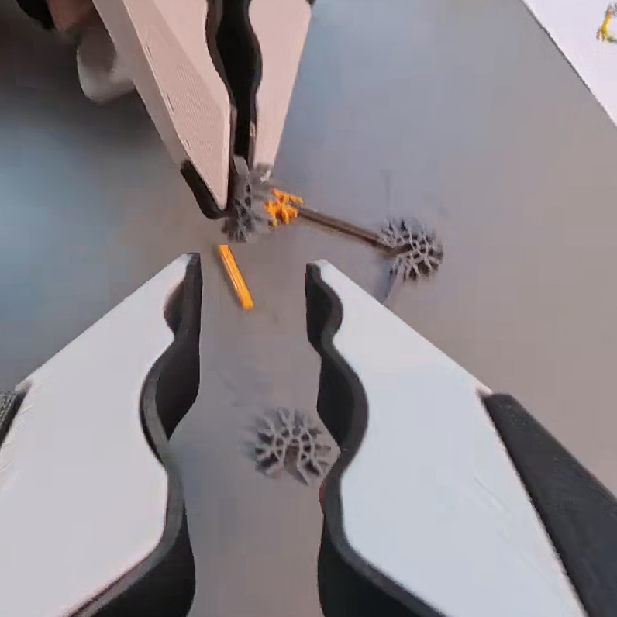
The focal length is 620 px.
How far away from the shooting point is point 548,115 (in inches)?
9.98

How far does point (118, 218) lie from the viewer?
8.85 inches

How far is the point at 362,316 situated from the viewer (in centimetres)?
11.5

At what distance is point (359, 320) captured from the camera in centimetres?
11.4

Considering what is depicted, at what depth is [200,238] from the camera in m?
0.222

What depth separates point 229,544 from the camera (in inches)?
6.80

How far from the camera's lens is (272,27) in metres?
0.171

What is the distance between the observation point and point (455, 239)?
0.225 meters
